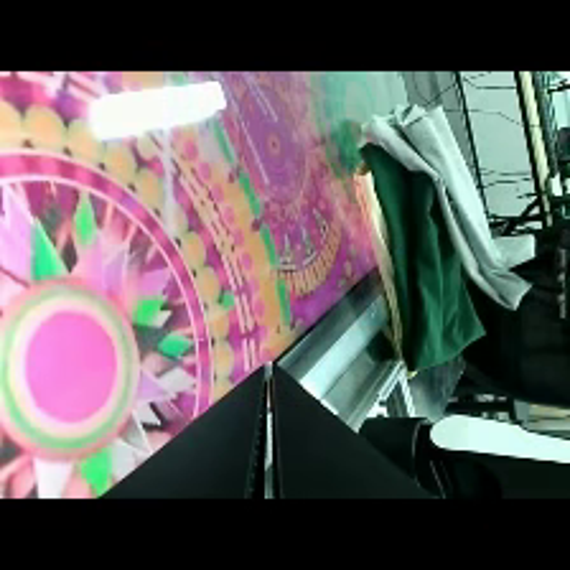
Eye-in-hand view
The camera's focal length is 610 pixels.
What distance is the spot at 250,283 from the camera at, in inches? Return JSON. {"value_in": 24.7}
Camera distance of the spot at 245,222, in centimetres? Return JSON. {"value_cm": 63.4}
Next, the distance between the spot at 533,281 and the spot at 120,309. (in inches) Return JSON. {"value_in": 52.4}
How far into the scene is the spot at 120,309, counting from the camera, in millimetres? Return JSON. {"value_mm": 476}
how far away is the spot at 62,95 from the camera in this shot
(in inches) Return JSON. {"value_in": 17.7}
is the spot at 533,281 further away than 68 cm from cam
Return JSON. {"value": true}
